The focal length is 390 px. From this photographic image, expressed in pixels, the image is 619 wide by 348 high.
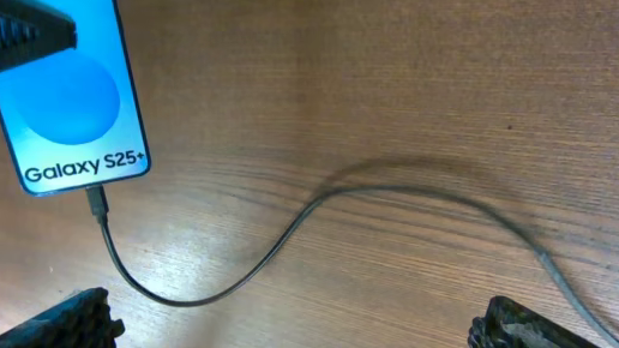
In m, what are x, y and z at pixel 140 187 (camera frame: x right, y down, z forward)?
(-0.165, 0.014, 0.377)

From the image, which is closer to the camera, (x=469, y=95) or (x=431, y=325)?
(x=469, y=95)

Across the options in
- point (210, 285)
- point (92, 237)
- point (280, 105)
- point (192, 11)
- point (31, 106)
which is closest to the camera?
point (31, 106)

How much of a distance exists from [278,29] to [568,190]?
211 mm

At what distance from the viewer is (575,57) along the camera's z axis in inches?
8.14

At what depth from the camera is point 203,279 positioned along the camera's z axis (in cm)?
35.9

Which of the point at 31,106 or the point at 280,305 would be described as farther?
the point at 280,305

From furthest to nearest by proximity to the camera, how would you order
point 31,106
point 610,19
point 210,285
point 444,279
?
point 210,285, point 444,279, point 31,106, point 610,19

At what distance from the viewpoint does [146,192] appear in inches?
14.74

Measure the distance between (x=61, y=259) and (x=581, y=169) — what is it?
1.723ft

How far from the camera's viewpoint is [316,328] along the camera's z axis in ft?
1.022

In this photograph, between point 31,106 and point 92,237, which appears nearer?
point 31,106

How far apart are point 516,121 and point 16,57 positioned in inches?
10.98

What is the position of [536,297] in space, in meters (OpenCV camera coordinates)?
(0.136, 0.074, 0.235)

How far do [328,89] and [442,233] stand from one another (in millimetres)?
123

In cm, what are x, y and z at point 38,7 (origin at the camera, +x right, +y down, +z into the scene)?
(-14.9, -9.2, 20.8)

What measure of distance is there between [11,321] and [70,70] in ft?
1.703

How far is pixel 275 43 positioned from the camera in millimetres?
284

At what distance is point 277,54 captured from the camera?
0.937 ft

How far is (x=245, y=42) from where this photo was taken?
0.296 metres

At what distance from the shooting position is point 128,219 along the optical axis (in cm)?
39.4

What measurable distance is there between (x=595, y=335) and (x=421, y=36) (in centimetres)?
20.0

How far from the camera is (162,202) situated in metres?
0.366
